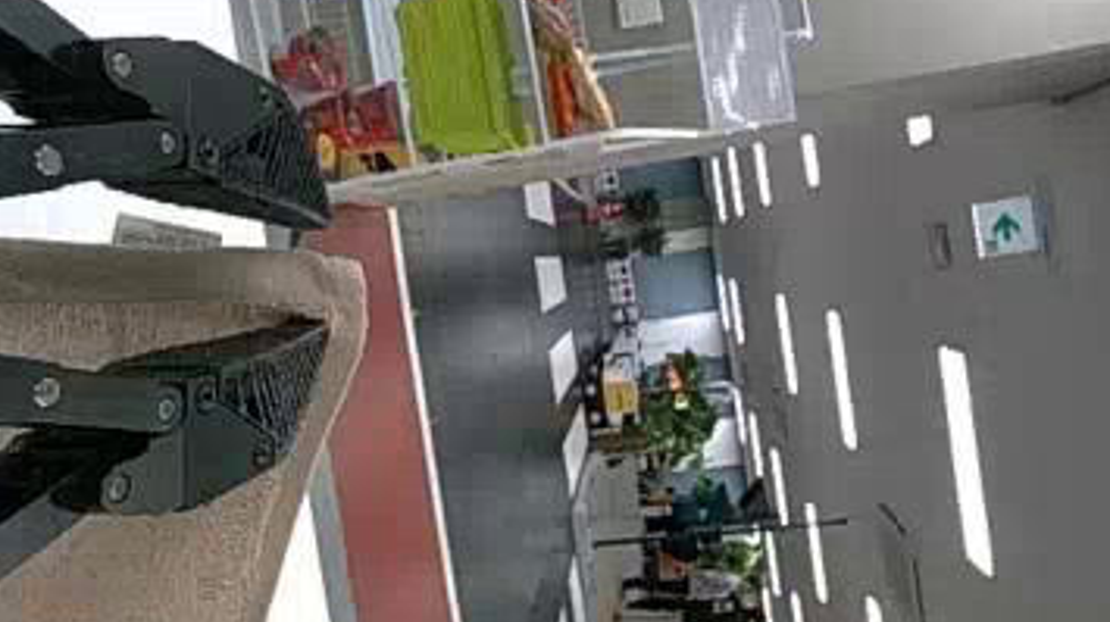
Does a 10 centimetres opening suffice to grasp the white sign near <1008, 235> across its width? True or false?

false

